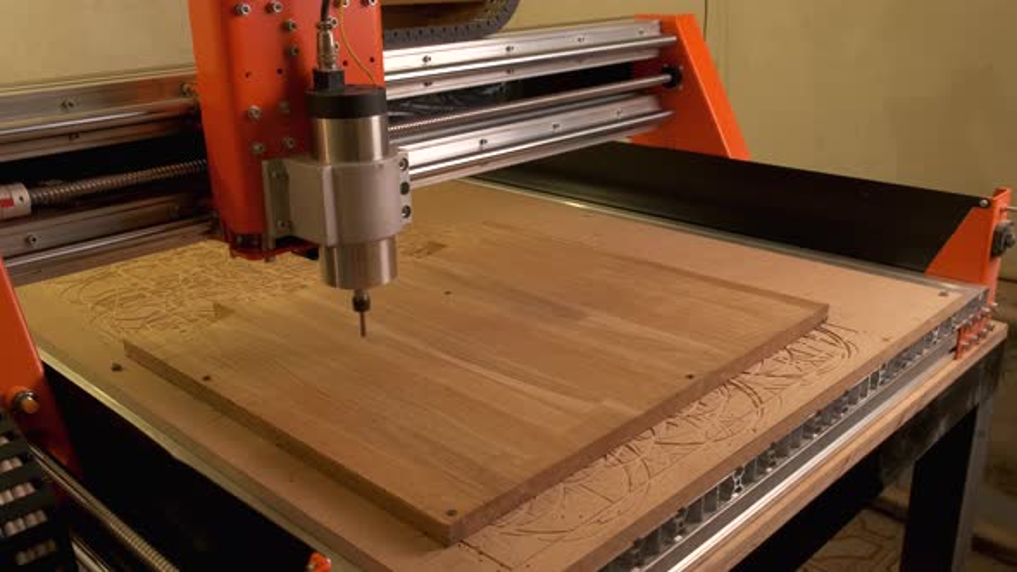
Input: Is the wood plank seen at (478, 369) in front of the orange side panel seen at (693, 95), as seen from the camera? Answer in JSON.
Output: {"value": true}
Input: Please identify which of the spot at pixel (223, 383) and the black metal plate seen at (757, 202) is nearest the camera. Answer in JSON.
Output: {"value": "spot at pixel (223, 383)"}
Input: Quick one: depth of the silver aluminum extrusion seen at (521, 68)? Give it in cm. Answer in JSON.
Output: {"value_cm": 170.5}
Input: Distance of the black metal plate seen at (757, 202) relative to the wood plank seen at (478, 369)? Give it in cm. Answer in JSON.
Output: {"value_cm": 61.7}
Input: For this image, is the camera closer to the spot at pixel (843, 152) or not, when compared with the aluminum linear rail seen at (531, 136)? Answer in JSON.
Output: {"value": false}
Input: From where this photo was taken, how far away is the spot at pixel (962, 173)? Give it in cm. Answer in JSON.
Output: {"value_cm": 246.9}
